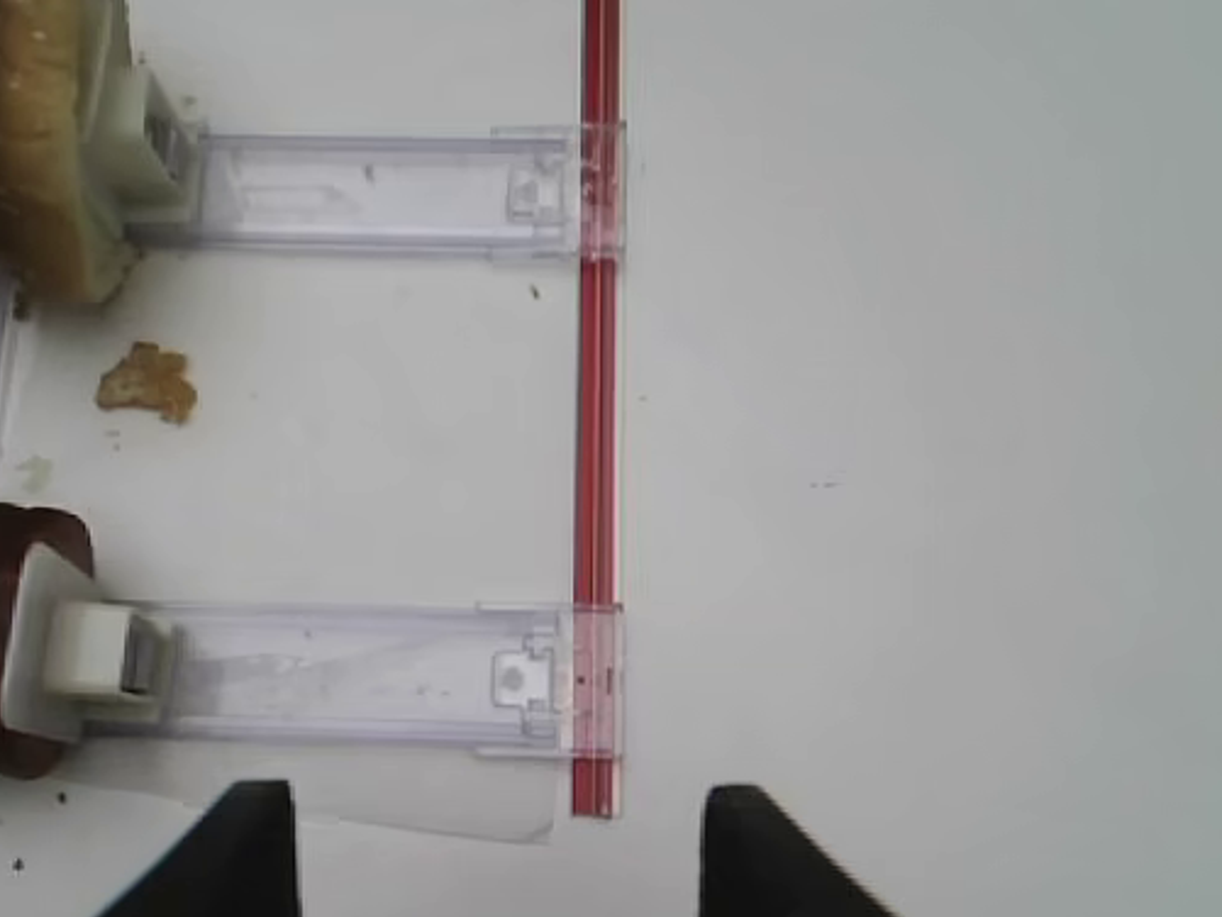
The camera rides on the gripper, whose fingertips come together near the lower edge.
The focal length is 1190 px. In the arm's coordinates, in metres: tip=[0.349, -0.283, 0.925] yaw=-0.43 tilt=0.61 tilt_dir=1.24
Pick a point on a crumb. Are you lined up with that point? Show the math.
Crumb: pixel (145, 379)
Spot straight below the gripper: (544, 846)
Offset right in the picture ~ -0.105 m
Offset up in the picture ~ 0.120 m
Picture right, in the arm's axes = (cos(yaw), sin(yaw)) = (cos(-0.43), sin(-0.43)) = (0.909, -0.417)
Picture up, in the arm's axes = (-sin(yaw), cos(yaw)) = (0.417, 0.909)
Move = offset right * picture right + offset up * picture up = -0.105 * (0.909, -0.417) + 0.120 * (0.417, 0.909) = (-0.045, 0.153) m
New position = tip + move = (0.349, -0.283) + (-0.045, 0.153) = (0.304, -0.130) m
Distance to move = sqrt((-0.045)**2 + 0.153**2) = 0.159 m
Lined up (within 0.02 m)? 0.159 >= 0.02, so no
